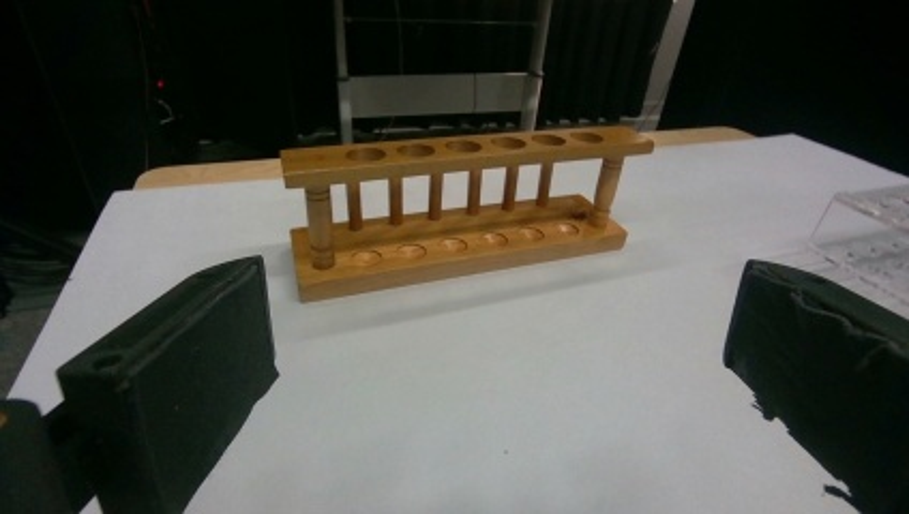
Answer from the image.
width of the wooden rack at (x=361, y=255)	8.8 centimetres
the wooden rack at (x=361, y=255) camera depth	30.3 centimetres
